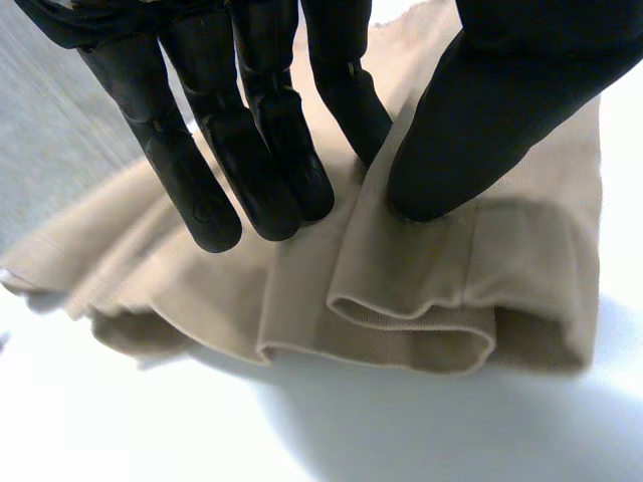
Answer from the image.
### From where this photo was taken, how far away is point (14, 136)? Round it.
56 centimeters

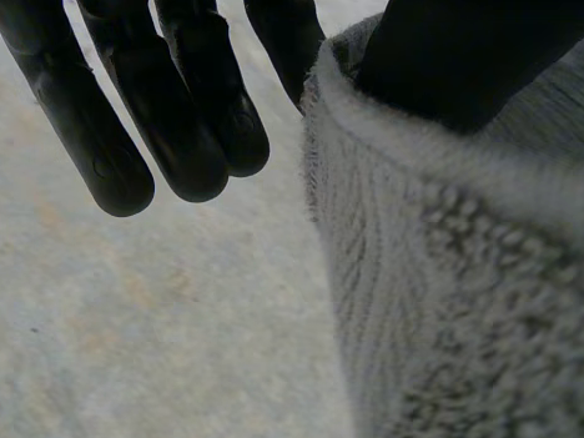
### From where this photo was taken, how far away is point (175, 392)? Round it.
66 centimeters

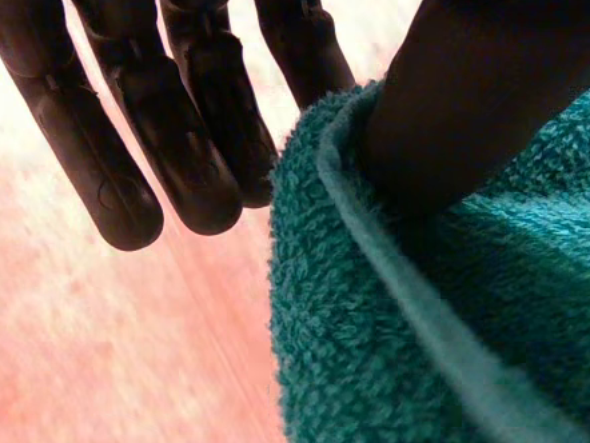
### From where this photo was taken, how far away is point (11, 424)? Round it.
55 centimeters

